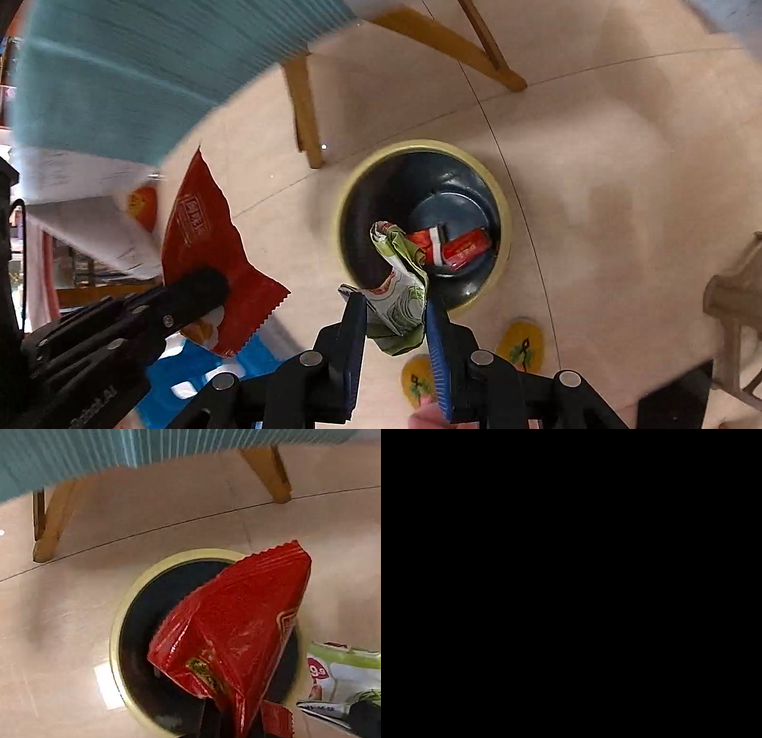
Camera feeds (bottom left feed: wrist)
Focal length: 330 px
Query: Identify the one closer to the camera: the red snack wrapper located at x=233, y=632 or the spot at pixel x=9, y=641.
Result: In this photo, of the red snack wrapper located at x=233, y=632 and the spot at pixel x=9, y=641, the one closer to the camera is the red snack wrapper located at x=233, y=632.
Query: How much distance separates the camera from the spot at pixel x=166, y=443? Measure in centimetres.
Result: Seen from the camera, the spot at pixel x=166, y=443 lies at a depth of 14.0 cm.
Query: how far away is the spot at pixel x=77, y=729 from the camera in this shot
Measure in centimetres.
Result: The camera sees the spot at pixel x=77, y=729 at a depth of 59.3 cm.
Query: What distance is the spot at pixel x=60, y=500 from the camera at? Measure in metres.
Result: Measured from the camera, the spot at pixel x=60, y=500 is 0.436 m away.
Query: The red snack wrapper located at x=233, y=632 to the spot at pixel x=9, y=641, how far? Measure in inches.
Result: The actual distance between the red snack wrapper located at x=233, y=632 and the spot at pixel x=9, y=641 is close to 25.7 in.
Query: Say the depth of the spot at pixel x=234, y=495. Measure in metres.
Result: Along the camera's viewing axis, the spot at pixel x=234, y=495 is 0.698 m out.
